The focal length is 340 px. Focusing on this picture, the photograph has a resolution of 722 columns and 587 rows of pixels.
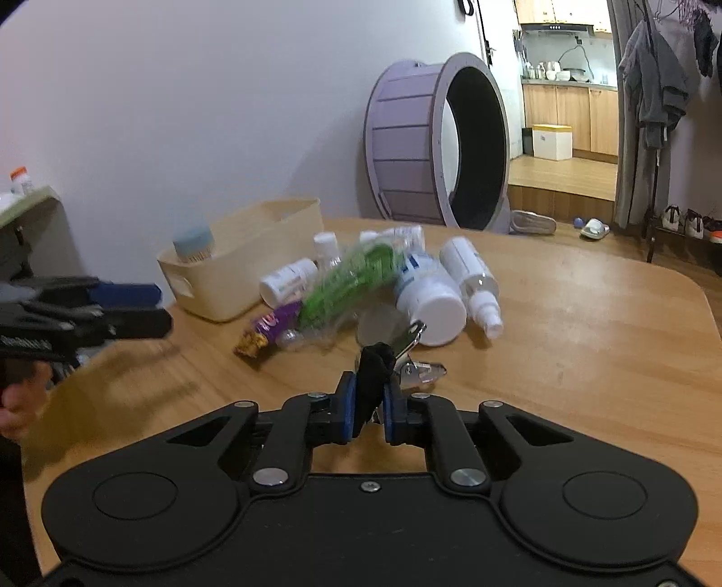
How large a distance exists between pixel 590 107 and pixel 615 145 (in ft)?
1.422

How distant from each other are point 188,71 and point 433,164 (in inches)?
31.11

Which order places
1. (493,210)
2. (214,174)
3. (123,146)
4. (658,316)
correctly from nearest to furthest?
(658,316) < (123,146) < (214,174) < (493,210)

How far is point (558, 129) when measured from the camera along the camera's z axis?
2374 mm

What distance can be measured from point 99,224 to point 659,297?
3.458 feet

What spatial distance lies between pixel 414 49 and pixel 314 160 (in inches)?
34.90

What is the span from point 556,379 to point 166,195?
93.0 centimetres

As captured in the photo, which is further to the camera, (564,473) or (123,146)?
(123,146)

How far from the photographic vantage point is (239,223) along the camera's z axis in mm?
451

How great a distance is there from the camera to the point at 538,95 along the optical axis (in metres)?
2.566

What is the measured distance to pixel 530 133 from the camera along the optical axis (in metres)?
2.605

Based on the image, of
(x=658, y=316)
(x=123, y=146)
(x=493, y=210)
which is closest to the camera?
(x=658, y=316)

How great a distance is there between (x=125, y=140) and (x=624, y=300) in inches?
39.85

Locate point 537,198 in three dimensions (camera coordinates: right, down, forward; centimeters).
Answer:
(103.5, -62.7, 183.2)

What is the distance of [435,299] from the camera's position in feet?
0.746

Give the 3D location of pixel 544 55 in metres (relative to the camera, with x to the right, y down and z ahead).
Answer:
(1.849, -2.593, 2.501)

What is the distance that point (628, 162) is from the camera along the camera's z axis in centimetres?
125.4

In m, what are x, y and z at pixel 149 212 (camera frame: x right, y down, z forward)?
(-0.580, -0.231, 0.728)

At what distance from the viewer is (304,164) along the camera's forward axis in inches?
42.53

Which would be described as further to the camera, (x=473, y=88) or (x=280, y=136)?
(x=473, y=88)

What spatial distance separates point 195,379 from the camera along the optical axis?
0.846 ft

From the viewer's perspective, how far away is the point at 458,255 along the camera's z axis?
0.297 m

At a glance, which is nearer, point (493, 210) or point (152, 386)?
point (152, 386)
